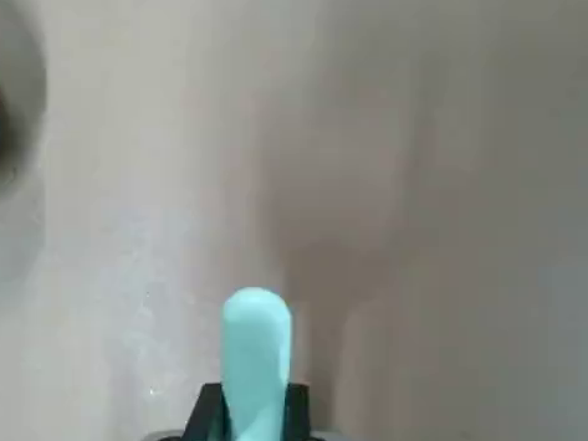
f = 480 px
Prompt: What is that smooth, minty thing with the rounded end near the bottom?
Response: It looks like the handle of a utensil or tool, though too little of it shows to say which kind.

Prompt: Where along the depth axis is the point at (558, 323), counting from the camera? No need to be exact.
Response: about 0.21 m

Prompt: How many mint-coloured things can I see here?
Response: Just one

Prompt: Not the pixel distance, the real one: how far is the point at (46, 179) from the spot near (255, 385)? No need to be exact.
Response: about 0.14 m

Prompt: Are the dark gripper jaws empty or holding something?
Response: Holding something

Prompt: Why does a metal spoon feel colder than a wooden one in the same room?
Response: Metal conducts heat away from your hand faster than wood does, even though both are at the same temperature.

